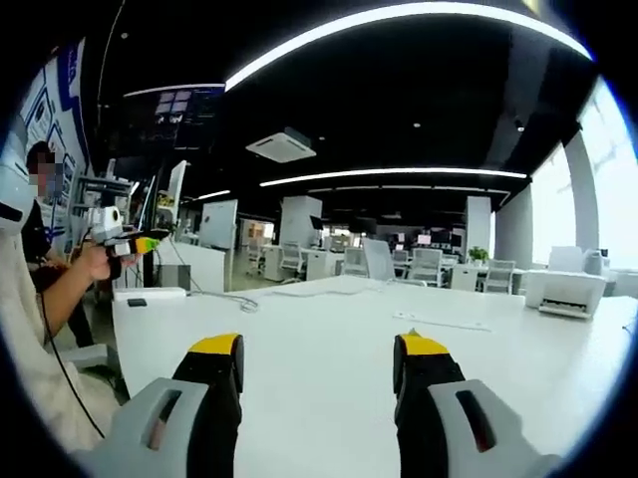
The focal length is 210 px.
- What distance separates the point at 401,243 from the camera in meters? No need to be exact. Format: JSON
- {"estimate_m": 5.0}
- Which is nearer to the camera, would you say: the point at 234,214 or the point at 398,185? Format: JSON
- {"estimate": "point at 234,214"}
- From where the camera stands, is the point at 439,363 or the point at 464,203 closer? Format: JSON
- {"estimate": "point at 439,363"}
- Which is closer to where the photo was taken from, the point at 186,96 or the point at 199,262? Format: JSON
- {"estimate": "point at 186,96"}
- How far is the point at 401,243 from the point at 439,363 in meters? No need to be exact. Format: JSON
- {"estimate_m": 5.3}
